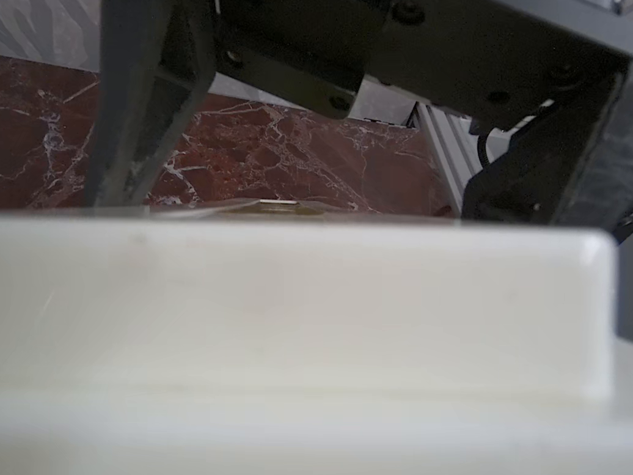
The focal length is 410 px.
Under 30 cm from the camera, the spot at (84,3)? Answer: No.
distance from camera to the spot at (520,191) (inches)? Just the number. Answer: 4.6
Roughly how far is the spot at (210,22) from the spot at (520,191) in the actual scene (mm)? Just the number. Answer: 102
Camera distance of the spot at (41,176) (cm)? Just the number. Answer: 40.2
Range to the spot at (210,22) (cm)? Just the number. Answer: 12.3
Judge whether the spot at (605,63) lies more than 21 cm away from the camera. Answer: No.
